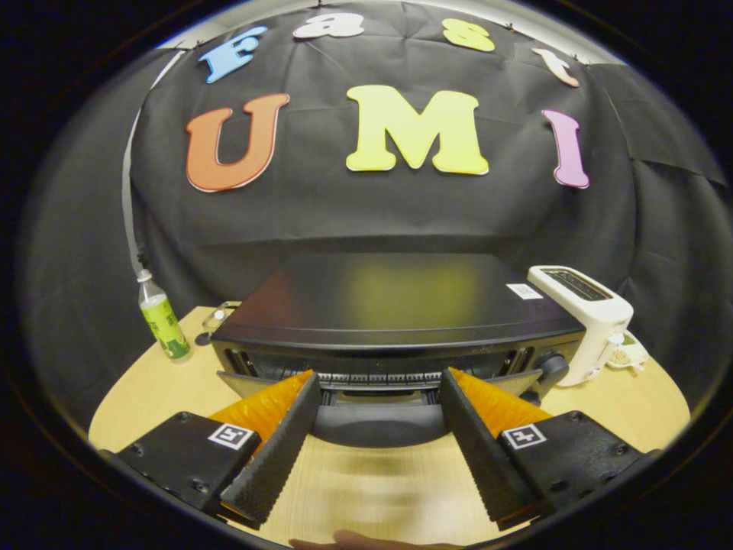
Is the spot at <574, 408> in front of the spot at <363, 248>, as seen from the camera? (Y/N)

Y

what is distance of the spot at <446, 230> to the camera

Approximately 21 in

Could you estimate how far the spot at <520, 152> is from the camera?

Approximately 19 in

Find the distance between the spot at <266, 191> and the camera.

Approximately 20 in

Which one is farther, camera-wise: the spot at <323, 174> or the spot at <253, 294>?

The spot at <323, 174>

